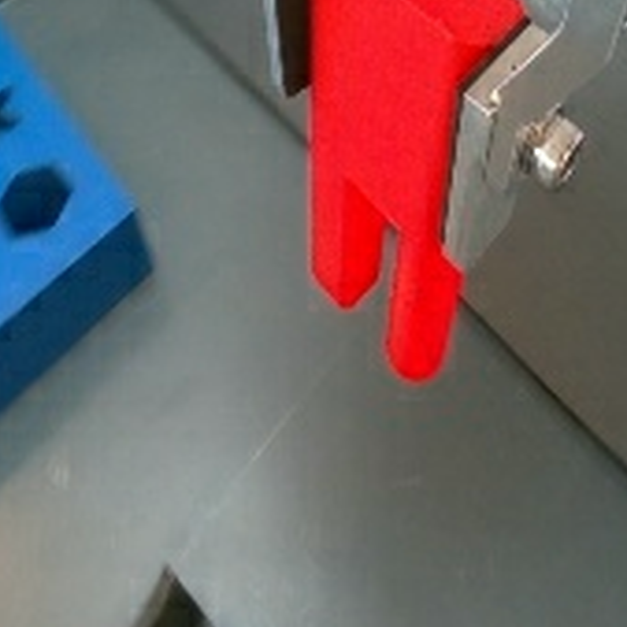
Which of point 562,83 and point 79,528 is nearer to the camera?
point 562,83

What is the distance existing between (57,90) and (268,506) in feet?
1.005

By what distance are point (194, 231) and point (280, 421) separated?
123mm

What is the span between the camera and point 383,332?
375 mm

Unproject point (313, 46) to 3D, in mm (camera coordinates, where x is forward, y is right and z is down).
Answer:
(140, 0, -49)

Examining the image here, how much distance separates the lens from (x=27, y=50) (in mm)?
483

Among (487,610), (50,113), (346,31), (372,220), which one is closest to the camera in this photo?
(346,31)

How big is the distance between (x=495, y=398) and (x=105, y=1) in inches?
16.18

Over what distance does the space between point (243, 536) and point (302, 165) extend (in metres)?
0.204

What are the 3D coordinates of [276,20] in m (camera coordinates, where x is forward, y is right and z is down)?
(0.133, -0.009, -0.052)

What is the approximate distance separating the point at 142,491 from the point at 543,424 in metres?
0.238

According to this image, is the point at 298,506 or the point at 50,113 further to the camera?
the point at 50,113

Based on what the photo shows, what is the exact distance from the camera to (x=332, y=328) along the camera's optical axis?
14.88 inches

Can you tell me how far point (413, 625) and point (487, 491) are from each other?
0.070 meters

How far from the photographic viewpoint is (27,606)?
0.322 metres

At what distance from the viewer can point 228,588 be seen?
0.321 m

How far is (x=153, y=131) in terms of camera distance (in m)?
0.446

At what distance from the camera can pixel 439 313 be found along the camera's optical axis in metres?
0.162

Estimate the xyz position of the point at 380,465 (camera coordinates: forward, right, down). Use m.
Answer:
(0.343, 0.040, 0.066)

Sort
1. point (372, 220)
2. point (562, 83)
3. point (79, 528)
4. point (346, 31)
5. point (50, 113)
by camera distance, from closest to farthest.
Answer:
point (562, 83) < point (346, 31) < point (372, 220) < point (79, 528) < point (50, 113)

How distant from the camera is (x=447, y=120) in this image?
0.114m

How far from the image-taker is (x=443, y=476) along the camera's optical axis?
0.339m
